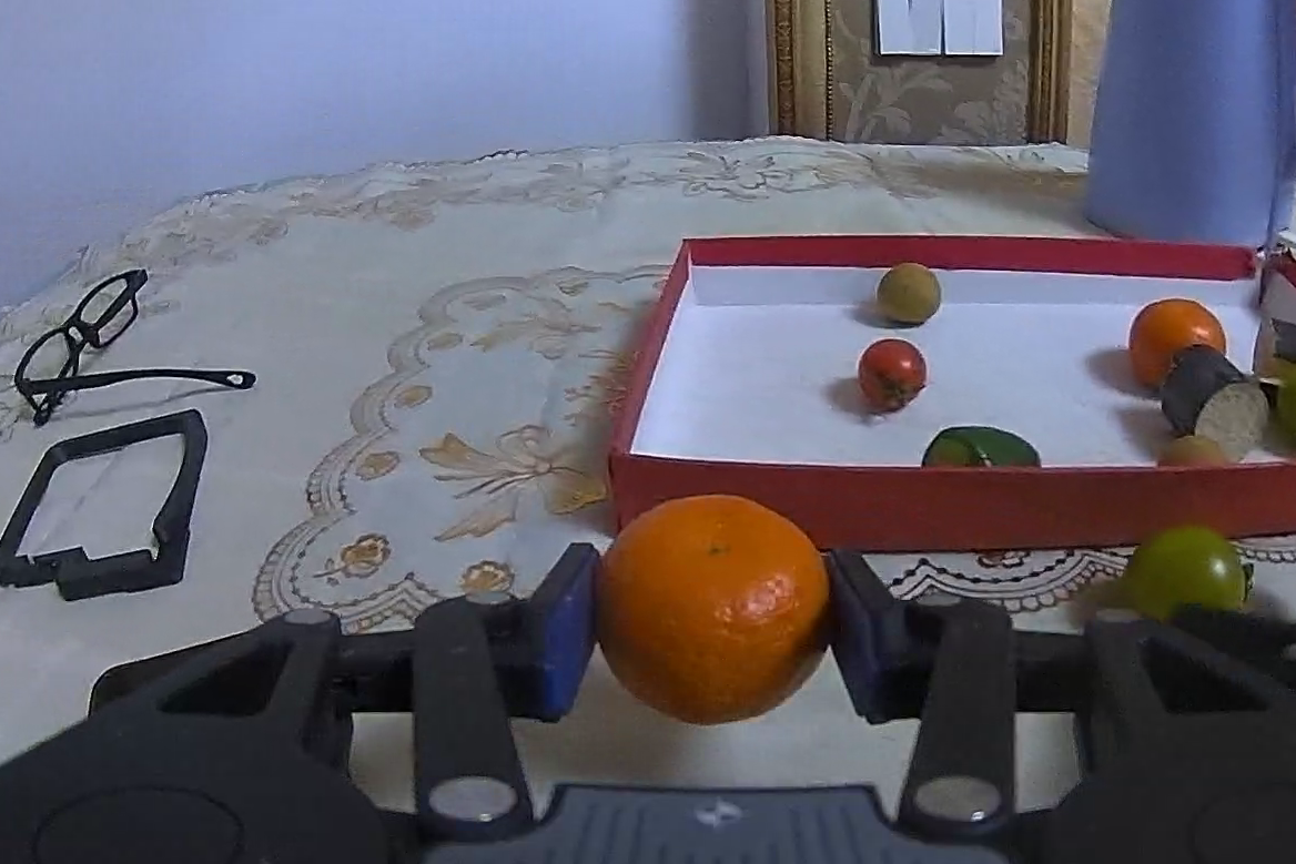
checking depth order, the red tray at (1030,509) or the brownish fruit at (908,293) nearer the camera? Format: JSON Answer: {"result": "red tray"}
How wide does the red tomato at (891,373) measure? Give it in cm. Format: JSON Answer: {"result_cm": 2.6}
In this image, which is closer: the orange tangerine at (711,609) or the blue kettle at (1213,71)? Format: JSON Answer: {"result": "orange tangerine"}
Who's farther from the camera here, the red tomato at (891,373) or the embroidered cloth at (406,348)? Format: JSON Answer: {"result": "embroidered cloth"}
